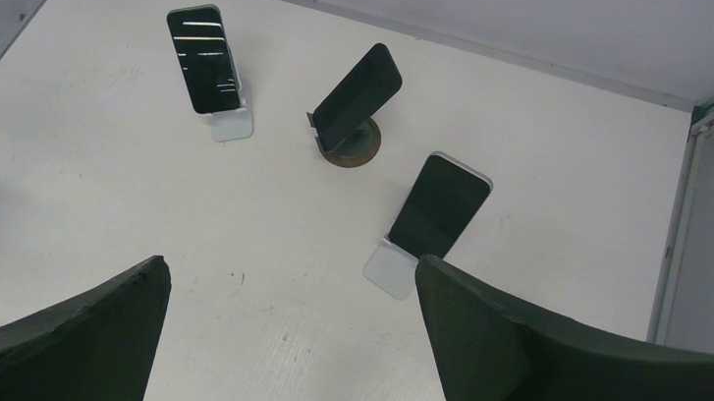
sensor-to-white stand at [232, 122] distance (mm)	661
the black phone at [449, 193] span across (mm)	68
Euclidean the black phone at [449, 193]–the white stand at [232, 122] (mm)	361
the black phone at [449, 193] z distance from camera (mm)	440
